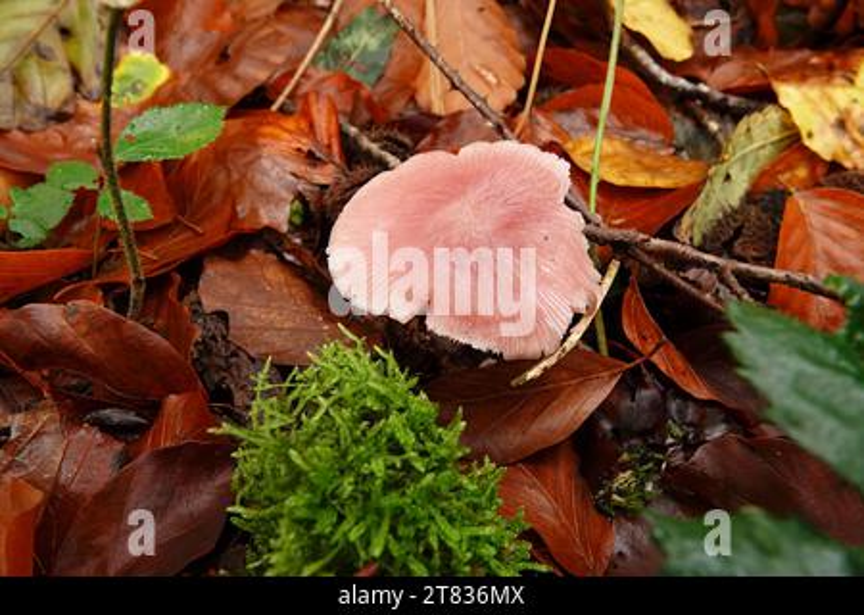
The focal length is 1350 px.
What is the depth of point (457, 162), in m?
0.380
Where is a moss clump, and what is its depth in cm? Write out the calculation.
Pixel: (363, 477)
Endpoints: (225, 427), (528, 554)
Apparent span = √((528 - 225)² + (554 - 427)²) = 329 px
Physical span ≈ 7.8 cm
Depth = focal length · physical span / apparent span = 1350 · 7.8 / 329 = 32.0 cm
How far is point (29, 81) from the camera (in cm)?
42.2
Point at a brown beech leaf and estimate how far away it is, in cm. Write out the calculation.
Pixel: (525, 404)
Endpoints: (446, 414), (626, 368)
Apparent span = √((626 - 446)² + (414 - 368)²) = 186 px
Physical span ≈ 5.0 cm
Depth = focal length · physical span / apparent span = 1350 · 5.0 / 186 = 36.3 cm
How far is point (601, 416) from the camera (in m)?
0.376
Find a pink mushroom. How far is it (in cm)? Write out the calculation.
Pixel: (469, 248)
Endpoints: (333, 229), (596, 270)
Apparent span = √((596 - 333)² + (270 - 229)²) = 266 px
Physical span ≈ 7.1 cm
Depth = focal length · physical span / apparent span = 1350 · 7.1 / 266 = 36.0 cm
